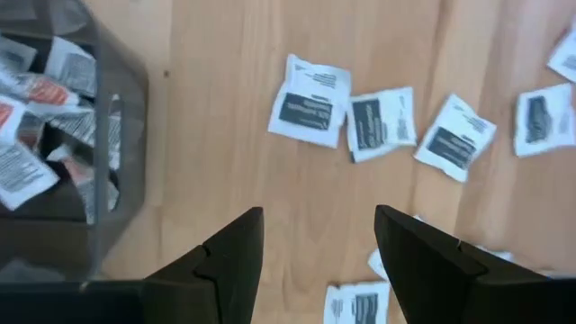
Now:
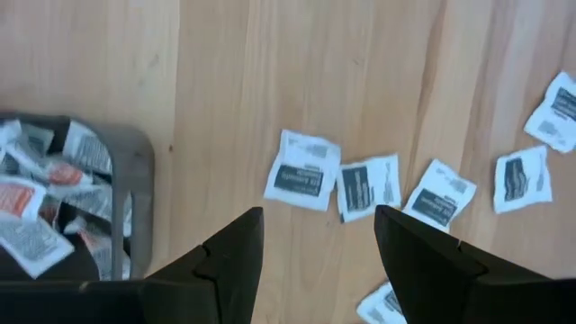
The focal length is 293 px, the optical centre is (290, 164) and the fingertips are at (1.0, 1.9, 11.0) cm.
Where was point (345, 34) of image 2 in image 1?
out of view
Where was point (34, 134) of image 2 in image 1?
[13, 50]
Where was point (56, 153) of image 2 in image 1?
[38, 72]
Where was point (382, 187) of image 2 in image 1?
[396, 123]
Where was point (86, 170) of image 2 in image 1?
[72, 89]
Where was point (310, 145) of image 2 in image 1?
[318, 73]
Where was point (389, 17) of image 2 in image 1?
out of view
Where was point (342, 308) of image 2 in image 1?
[352, 260]
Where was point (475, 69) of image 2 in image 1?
out of view
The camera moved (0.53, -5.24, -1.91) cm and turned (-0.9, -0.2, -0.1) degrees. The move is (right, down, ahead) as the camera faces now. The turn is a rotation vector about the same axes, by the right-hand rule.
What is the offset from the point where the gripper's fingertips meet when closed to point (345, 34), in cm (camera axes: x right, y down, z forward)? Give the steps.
Match in image 1: out of view, so can't triangulate
Depth by eye ~ 21.3 cm
Right of the camera = (x - centre x) * depth / focal length = (345 - 290) * 21.3 / 293 = 4.0 cm
Down from the camera = (y - centre y) * depth / focal length = (34 - 164) * 21.3 / 293 = -9.5 cm
Offset = (right, down, depth) - fingertips = (4.0, -9.5, 21.3) - (1.0, 1.9, 11.0) = (3.0, -11.4, 10.3) cm
Is that point where the fingertips would close? no
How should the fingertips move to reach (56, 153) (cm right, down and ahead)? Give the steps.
Match in image 1: (38, 72)
Lens distortion: small
Corrected for the turn = (38, 72) rotated by (0.9, 0.2, 0.1) degrees = (39, 67)
Parallax in y = 67 - 153 = -86 px
Pixels from centre = 67 - 164 = -97 px
Depth = (focal length * move down - pixels from centre * move ahead) / parallax = (293 * (-5.24) - (-97) * (-1.91)) / (-86) = (-1535.32 - 185.27) / (-86) = -1720.59 / (-86) = 20.0 cm
Right of the camera ~ -16.3 cm
Down from the camera ~ -0.8 cm
Offset = (right, down, depth) - fingertips = (-16.3, -0.8, 20.0) - (1.0, 1.9, 11.0) = (-17.3, -2.7, 9.0) cm
Is that point where the fingertips would close? no
